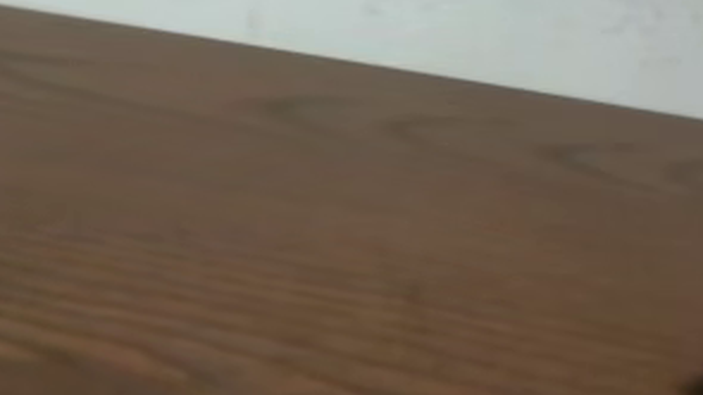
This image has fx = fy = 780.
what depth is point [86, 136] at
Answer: Depth: 46.2 cm.
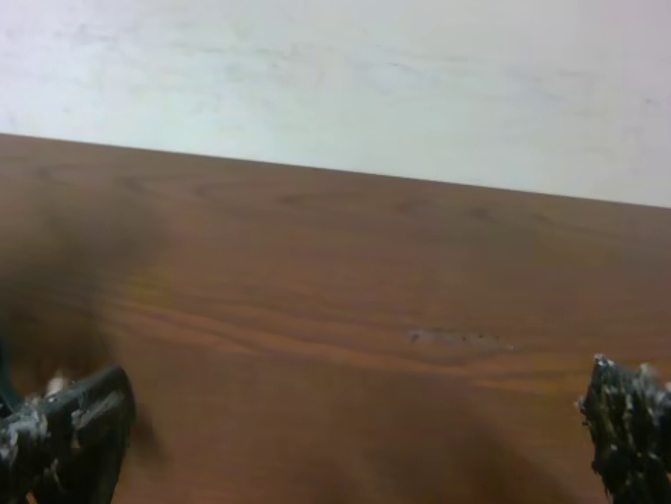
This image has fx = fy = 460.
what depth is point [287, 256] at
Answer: Depth: 43.1 cm.
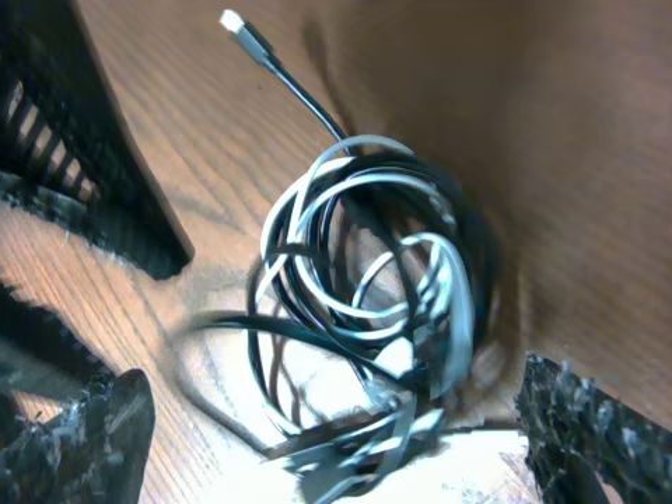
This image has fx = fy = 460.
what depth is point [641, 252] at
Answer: Depth: 15.2 cm.
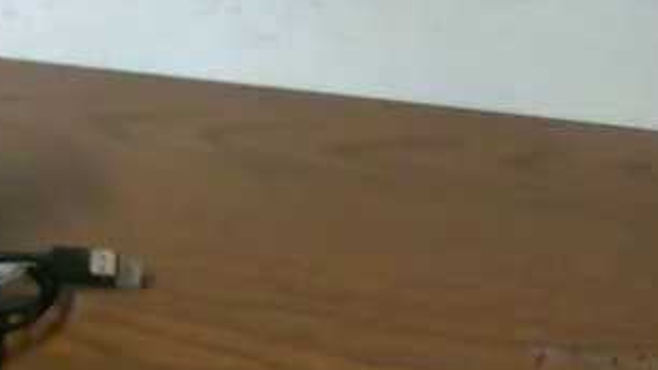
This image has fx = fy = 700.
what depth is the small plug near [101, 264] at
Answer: Depth: 39.0 cm.
